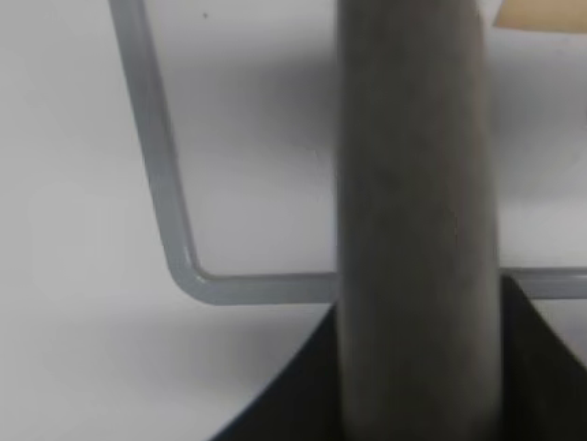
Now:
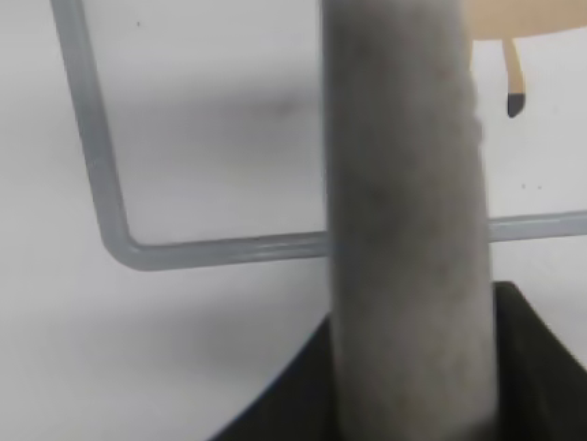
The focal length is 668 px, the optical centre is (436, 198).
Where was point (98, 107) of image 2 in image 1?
[161, 115]
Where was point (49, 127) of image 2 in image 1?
[110, 137]
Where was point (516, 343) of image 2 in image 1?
on the gripper
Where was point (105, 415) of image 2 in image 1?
out of view
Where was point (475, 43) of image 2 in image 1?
out of view
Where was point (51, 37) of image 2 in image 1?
[109, 32]
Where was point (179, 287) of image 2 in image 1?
[252, 324]
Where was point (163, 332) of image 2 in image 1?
[234, 373]
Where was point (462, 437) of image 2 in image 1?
moved
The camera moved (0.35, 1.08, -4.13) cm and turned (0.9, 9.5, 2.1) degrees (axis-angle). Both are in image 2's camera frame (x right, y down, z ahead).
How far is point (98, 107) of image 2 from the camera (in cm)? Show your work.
In image 1: (161, 115)
Lens distortion: small
With the camera's turn undone = (161, 115) rotated by (-0.9, -9.5, -2.1) degrees = (18, 132)
Parallax in x = 18 - 98 = -80 px
Pixels from centre = 18 - 436 = -418 px
Depth = (focal length * move right - pixels from centre * move ahead) / parallax = (668 * 0.35 - (-418) * (-4.13)) / (-80) = (233.8 - 1726.34) / (-80) = -1492.54 / (-80) = 18.7 cm
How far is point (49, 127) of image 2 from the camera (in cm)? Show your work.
In image 1: (110, 137)
Lens distortion: small
With the camera's turn undone = (110, 137) rotated by (-0.9, -9.5, -2.1) degrees = (-42, 157)
Parallax in x = -42 - 49 = -91 px
Pixels from centre = -42 - 436 = -478 px
Depth = (focal length * move right - pixels from centre * move ahead) / parallax = (668 * 0.35 - (-478) * (-4.13)) / (-91) = (233.8 - 1974.14) / (-91) = -1740.34 / (-91) = 19.1 cm
